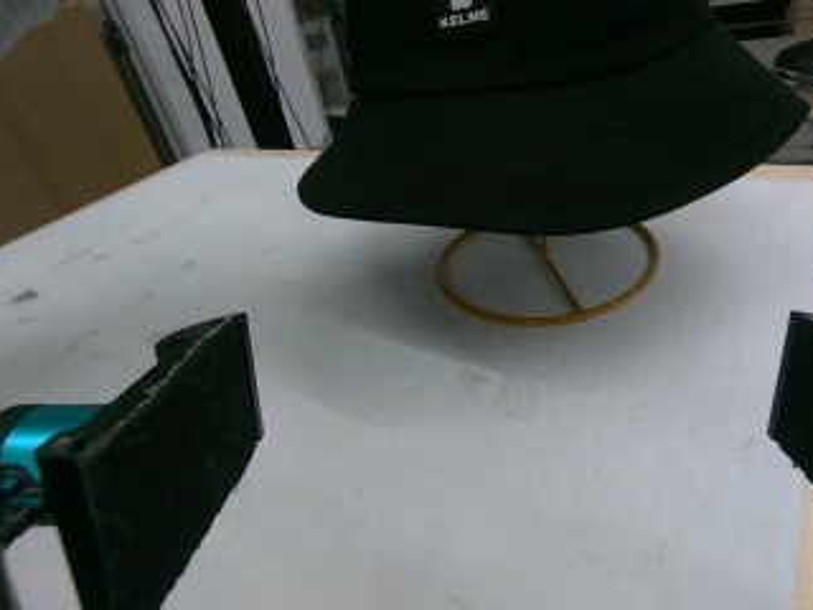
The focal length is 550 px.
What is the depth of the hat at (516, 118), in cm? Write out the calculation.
Real size ≈ 21.6 cm
Edges: (346, 118), (804, 118)
Size in the image = 804 - 346 = 458 px
Depth = focal length × real size / size in the image = 550 × 21.6 / 458 = 25.9 cm
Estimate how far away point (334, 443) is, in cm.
28.3
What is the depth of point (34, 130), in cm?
174.1
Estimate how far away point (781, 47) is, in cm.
158.2
